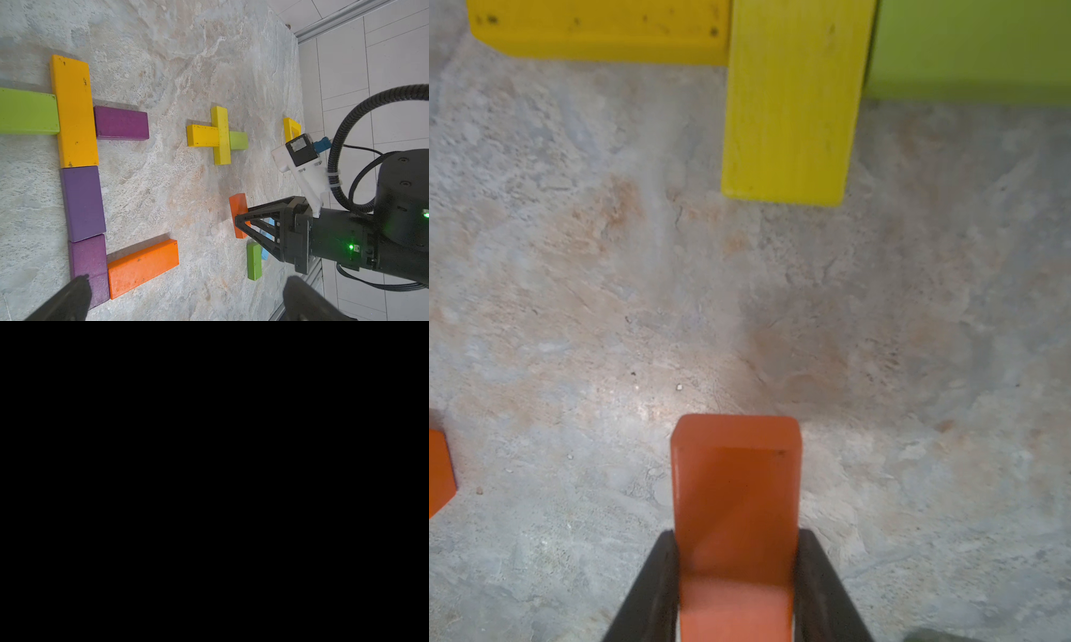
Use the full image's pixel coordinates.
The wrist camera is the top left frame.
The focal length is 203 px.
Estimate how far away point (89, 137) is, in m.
0.183
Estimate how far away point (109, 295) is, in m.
0.189
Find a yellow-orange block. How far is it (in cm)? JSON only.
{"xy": [73, 111], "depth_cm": 17.5}
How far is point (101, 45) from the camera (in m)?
0.209
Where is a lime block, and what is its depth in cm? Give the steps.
Pixel: (3, 108)
Edges: (2, 134), (3, 88)
Size in the image = √((3 − 2)² + (134 − 88)²) = 46 px
Physical size ≈ 3.1 cm
Distance from the camera = focal length × physical size / size in the image = 203 × 3.1 / 46 = 13.7 cm
